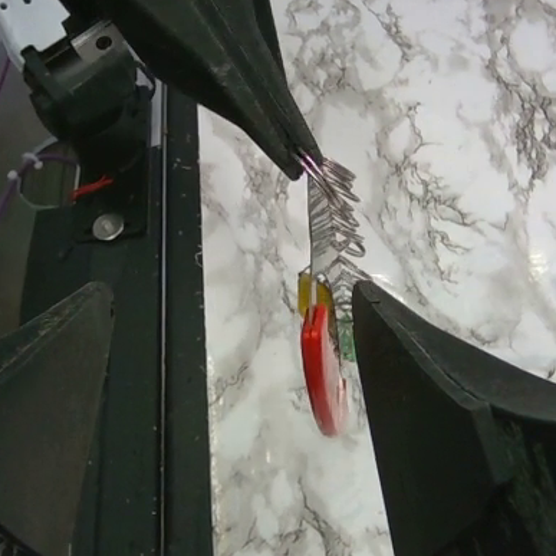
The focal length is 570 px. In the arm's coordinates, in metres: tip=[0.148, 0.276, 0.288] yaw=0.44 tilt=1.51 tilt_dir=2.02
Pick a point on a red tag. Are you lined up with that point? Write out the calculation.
Red tag: at (321, 354)
Spot straight below the gripper: (302, 498)
Offset right in the picture ≈ 0.023 m
Offset up in the picture ≈ -0.008 m, after correcting for the viewing angle (in raw pixels, the point is above the landing spot)
Picture right, in the arm's axes = (cos(yaw), sin(yaw)) = (cos(0.44), sin(0.44)) = (0.905, 0.426)
Picture up, in the arm's axes = (-sin(yaw), cos(yaw)) = (-0.426, 0.905)
Move = offset right × picture right + offset up × picture up = 0.023 × (0.905, 0.426) + (-0.008) × (-0.426, 0.905) = (0.024, 0.003) m
Goal = tip + move = (0.148, 0.276) + (0.024, 0.003) = (0.172, 0.279) m
Distance to move = √(0.024² + 0.003²) = 0.024 m
Lined up (within 0.02 m)? 0.024 ≥ 0.02, so no
